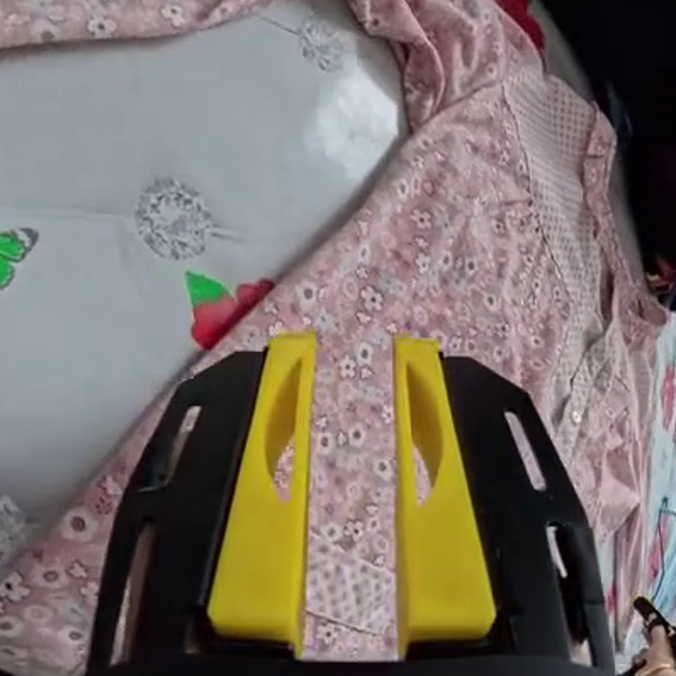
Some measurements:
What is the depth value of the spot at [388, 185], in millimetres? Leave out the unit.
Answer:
251
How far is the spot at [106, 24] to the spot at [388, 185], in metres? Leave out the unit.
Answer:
0.160
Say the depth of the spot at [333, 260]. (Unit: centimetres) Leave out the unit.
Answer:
23.5
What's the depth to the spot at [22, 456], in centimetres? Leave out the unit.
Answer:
14.6
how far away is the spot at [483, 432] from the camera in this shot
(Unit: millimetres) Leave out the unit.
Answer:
91
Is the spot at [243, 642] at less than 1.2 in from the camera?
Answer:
No
